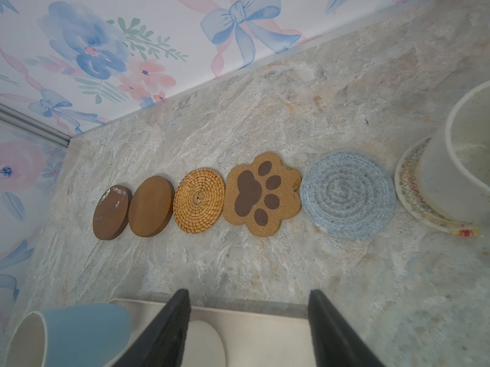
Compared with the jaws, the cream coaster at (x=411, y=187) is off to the right.
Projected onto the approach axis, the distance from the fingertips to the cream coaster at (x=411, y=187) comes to 13.5 centimeters.
